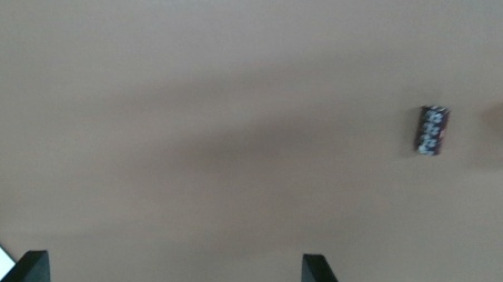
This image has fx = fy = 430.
Query: Please estimate the real-world length of the black block at [433, 129], taking its longest visible dimension. Use a full sentence.
Result: Tip to tip, the black block at [433, 129] measures about 0.065 meters.
Query: Work out how far the black block at [433, 129] is from the camera's viewpoint. Use a full sentence.
Result: The camera is separated from the black block at [433, 129] by 0.551 meters.
